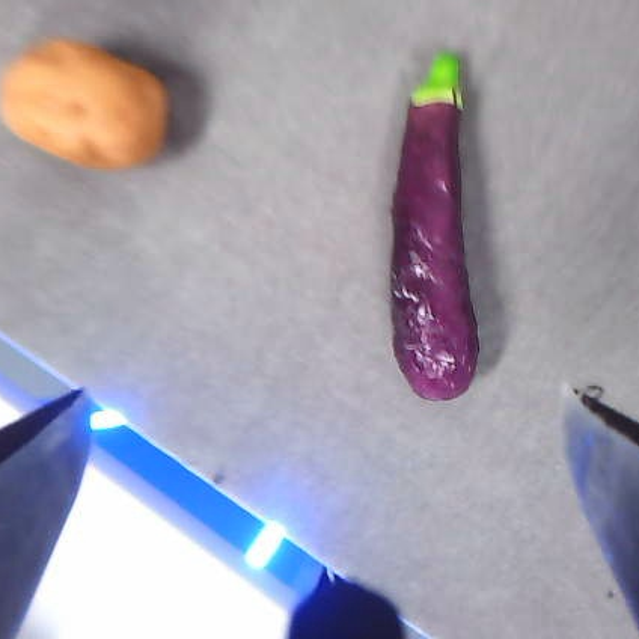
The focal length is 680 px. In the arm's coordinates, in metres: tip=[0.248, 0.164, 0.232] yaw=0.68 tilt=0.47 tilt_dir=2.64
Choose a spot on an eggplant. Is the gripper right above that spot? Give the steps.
Eggplant: at (433, 314)
Going straight down, the gripper lands at: (408, 357)
Gap right in the image ≈ 0.012 m
Gap up in the image ≈ 0.020 m
Image right, in the arm's axes = (cos(yaw), sin(yaw)) = (cos(0.68), sin(0.68)) = (0.778, 0.629)
Image up, in the arm's axes = (-sin(yaw), cos(yaw)) = (-0.629, 0.778)
Move = gap right · image right + gap up · image up = 0.012 · (0.778, 0.629) + 0.020 · (-0.629, 0.778) = (-0.003, 0.023) m
Target = tip + move = (0.248, 0.164) + (-0.003, 0.023) = (0.245, 0.187) m
Length of the move = √((-0.003)² + 0.023²) = 0.023 m
Lined up (within 0.02 m)? 0.023 ≥ 0.02, so no
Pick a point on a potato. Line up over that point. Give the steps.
Potato: at (94, 110)
Going straight down, the gripper lands at: (408, 357)
Gap right in the image ≈ -0.152 m
Gap up in the image ≈ 0.117 m
Image right, in the arm's axes = (cos(yaw), sin(yaw)) = (cos(0.68), sin(0.68)) = (0.778, 0.629)
Image up, in the arm's axes = (-sin(yaw), cos(yaw)) = (-0.629, 0.778)
Move = gap right · image right + gap up · image up = -0.152 · (0.778, 0.629) + 0.117 · (-0.629, 0.778) = (-0.192, -0.005) m
Target = tip + move = (0.248, 0.164) + (-0.192, -0.005) = (0.056, 0.159) m
Length of the move = √((-0.192)² + (-0.005)²) = 0.192 m
Lined up to begin with (within 0.02 m)? 0.192 ≥ 0.02, so no
